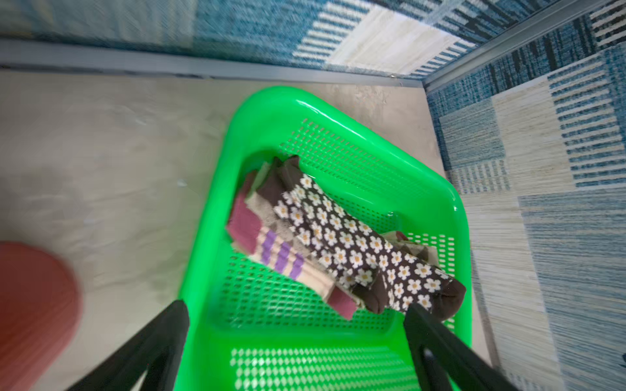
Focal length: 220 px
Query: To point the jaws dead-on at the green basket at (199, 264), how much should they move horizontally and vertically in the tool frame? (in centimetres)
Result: 7.9 cm left; 3.4 cm down.
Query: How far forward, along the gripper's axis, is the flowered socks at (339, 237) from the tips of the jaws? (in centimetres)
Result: 14.1 cm.
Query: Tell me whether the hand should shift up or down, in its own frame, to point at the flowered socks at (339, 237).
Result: Down.
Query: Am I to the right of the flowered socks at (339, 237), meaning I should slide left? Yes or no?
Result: No.
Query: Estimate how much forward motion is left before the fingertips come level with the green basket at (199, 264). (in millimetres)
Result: 62 mm.
